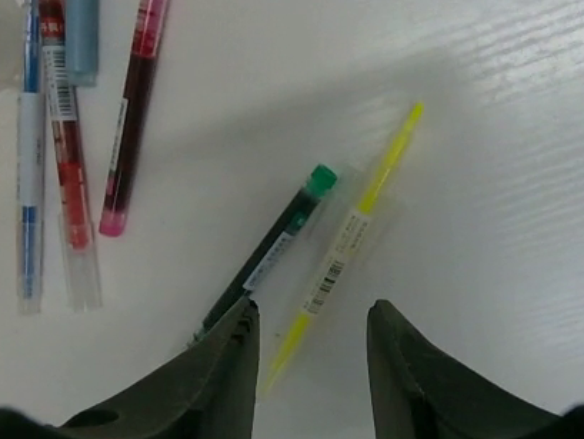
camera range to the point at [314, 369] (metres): 0.23
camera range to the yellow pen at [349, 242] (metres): 0.22
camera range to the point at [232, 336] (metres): 0.11
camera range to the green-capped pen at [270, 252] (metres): 0.22
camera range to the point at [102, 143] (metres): 0.24
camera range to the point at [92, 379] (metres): 0.26
